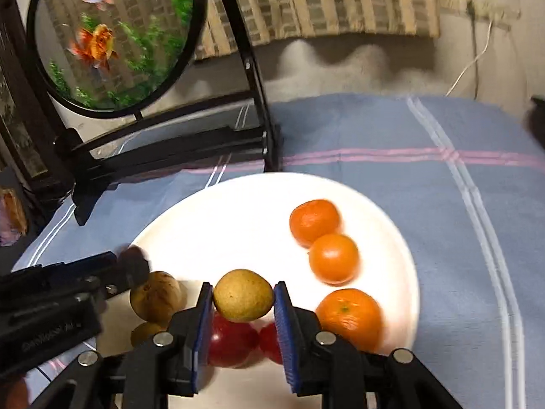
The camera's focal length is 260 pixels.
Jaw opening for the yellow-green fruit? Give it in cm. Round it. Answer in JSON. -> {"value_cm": 3}
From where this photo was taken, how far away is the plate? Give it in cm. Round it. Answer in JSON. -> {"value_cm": 26}
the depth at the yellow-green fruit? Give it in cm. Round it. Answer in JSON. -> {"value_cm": 11}
